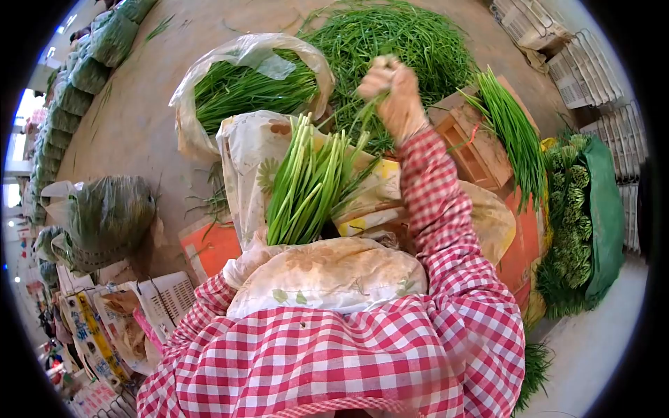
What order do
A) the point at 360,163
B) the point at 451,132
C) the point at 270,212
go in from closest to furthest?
the point at 270,212, the point at 360,163, the point at 451,132

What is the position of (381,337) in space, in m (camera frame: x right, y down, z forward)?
(0.035, 0.084, 0.122)

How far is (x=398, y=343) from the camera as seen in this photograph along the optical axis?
10.8 centimetres

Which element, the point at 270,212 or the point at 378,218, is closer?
the point at 270,212

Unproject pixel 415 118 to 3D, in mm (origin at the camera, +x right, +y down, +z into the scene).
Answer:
(116, -124, 249)

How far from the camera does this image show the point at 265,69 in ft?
1.888

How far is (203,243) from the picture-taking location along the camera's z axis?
0.816 metres

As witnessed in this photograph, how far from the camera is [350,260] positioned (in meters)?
0.251

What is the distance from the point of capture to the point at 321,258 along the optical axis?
228 millimetres

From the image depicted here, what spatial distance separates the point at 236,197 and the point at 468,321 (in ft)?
1.358

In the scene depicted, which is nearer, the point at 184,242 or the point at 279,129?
the point at 279,129

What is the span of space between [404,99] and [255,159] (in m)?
0.257

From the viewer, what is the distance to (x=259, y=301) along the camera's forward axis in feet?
0.653

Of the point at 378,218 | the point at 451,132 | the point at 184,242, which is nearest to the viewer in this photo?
the point at 378,218

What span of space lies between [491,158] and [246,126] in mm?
619

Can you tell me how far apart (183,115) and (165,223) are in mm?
587

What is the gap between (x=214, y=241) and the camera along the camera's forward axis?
801 millimetres

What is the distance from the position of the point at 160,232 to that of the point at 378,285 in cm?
109.9

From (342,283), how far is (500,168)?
582 mm

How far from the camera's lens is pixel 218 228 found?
0.808m

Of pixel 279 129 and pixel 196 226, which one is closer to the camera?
pixel 279 129

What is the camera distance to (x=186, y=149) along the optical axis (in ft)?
1.931

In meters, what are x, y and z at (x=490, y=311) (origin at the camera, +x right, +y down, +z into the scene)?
(0.133, 0.083, 0.123)
